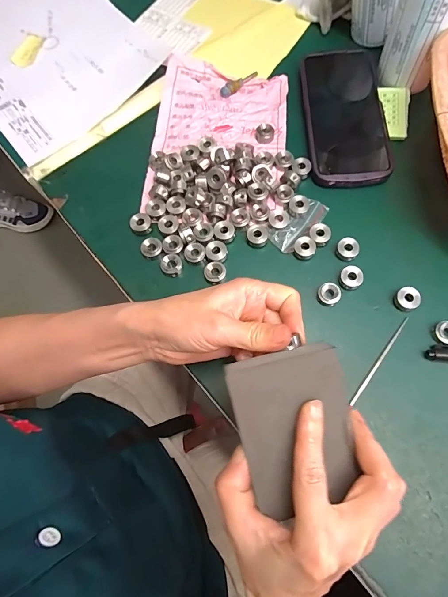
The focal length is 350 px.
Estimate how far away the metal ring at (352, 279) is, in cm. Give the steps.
Edge pixels: (351, 265), (351, 290)
Physical span ≈ 2.2 cm
Apparent span = 290 − 265 = 25 px
Distance from the camera = focal length × physical span / apparent span = 350 × 2.2 / 25 = 30.8 cm
